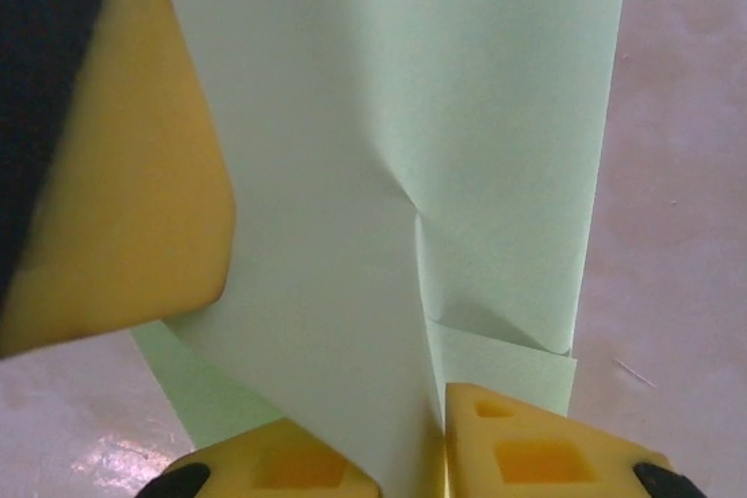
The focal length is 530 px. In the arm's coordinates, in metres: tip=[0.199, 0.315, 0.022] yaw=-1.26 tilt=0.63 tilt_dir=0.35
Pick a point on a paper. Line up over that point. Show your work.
Paper: pixel (395, 81)
Spot straight below the gripper: (424, 409)
Error right in the picture ≈ -0.006 m
Error up in the picture ≈ 0.066 m
Picture right, in the arm's axes = (cos(yaw), sin(yaw)) = (cos(-1.26), sin(-1.26)) = (0.306, -0.952)
Picture up, in the arm's axes = (-sin(yaw), cos(yaw)) = (0.952, 0.306)
Move = error right · picture right + error up · picture up = -0.006 · (0.306, -0.952) + 0.066 · (0.952, 0.306) = (0.061, 0.026) m
New position = tip + move = (0.199, 0.315) + (0.061, 0.026) = (0.260, 0.341) m
Length of the move = √(0.061² + 0.026²) = 0.066 m
Lined up before moving (within 0.02 m)? 0.066 ≥ 0.02, so no
